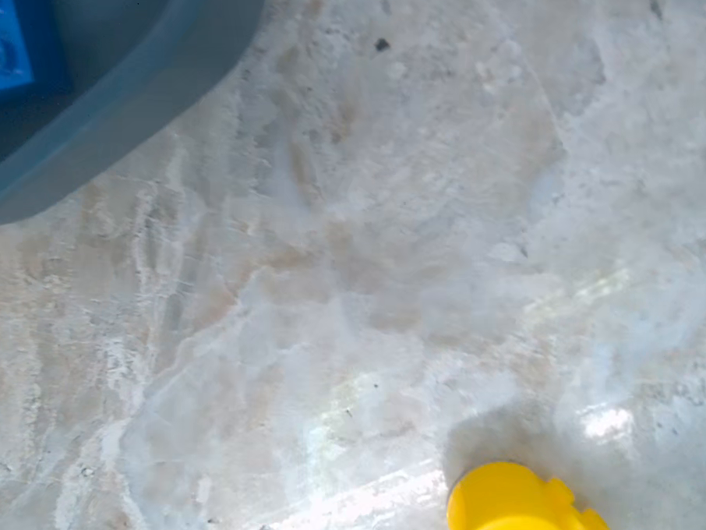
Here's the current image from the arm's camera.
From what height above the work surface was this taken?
17.3 centimetres
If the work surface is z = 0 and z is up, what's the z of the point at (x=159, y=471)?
0.0 centimetres
